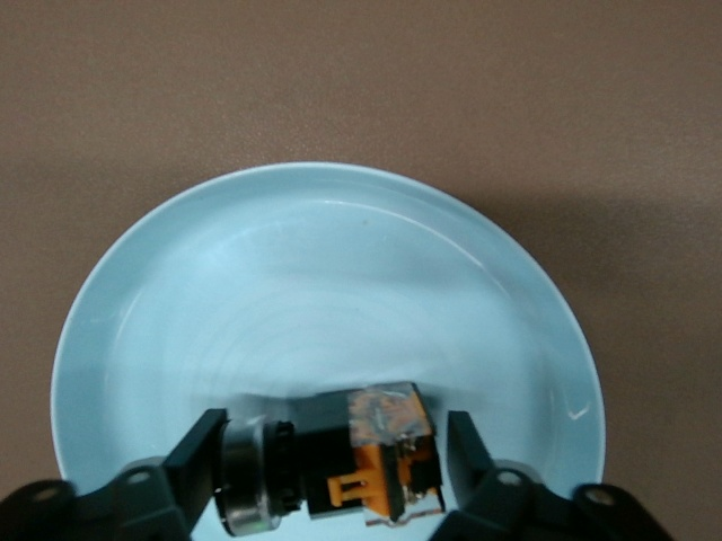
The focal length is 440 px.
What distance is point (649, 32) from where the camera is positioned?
13.3 cm

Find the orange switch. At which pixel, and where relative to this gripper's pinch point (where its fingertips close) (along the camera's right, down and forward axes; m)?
[378, 455], offset (0.014, -0.011, -0.040)

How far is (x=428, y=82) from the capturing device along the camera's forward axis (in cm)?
14.0

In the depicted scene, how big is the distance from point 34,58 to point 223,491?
0.516 feet

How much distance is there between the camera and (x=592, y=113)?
0.138 metres

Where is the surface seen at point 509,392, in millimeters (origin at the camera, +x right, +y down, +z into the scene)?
(50, 40, 149)

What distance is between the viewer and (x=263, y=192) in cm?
13.8

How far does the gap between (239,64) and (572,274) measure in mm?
132

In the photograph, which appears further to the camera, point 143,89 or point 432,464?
point 143,89

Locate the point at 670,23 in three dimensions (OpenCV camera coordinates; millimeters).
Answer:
(93, -77, 132)

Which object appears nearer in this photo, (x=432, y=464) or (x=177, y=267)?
(x=432, y=464)

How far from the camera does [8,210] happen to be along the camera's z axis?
0.522 ft

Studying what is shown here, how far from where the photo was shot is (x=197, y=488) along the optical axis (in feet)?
0.418

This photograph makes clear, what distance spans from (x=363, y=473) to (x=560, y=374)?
0.232 ft

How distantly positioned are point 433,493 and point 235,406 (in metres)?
0.077

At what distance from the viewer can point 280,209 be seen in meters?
0.142

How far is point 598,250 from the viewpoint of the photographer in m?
0.145
